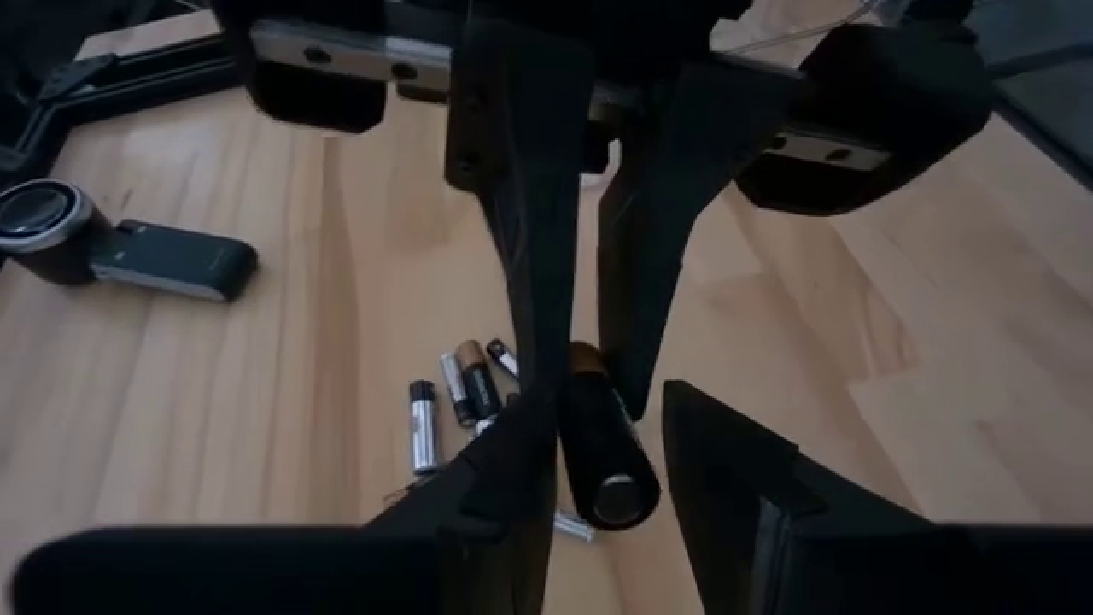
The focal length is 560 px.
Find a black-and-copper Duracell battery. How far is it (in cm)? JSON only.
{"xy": [612, 479], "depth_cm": 8.4}
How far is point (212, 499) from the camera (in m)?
0.28
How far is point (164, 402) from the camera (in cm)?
32.3
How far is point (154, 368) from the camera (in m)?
0.34
